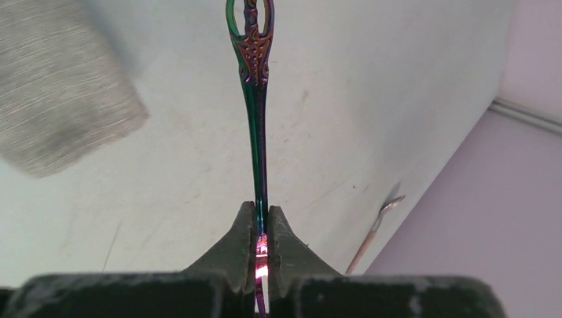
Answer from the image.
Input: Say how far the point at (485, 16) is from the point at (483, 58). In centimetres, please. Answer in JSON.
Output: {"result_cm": 11.5}
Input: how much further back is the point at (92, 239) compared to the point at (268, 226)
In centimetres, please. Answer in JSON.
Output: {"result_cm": 14.3}
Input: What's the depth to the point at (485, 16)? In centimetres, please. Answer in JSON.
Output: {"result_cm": 57.4}
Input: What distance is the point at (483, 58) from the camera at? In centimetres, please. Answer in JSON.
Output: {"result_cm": 66.8}
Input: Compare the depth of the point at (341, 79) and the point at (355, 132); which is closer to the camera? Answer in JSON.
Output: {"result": "point at (341, 79)"}
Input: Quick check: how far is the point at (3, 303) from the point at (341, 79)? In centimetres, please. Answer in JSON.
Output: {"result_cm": 36.3}
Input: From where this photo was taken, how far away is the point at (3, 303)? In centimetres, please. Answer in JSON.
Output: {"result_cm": 23.1}
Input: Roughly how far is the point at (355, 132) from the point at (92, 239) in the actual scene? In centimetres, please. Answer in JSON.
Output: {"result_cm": 33.9}
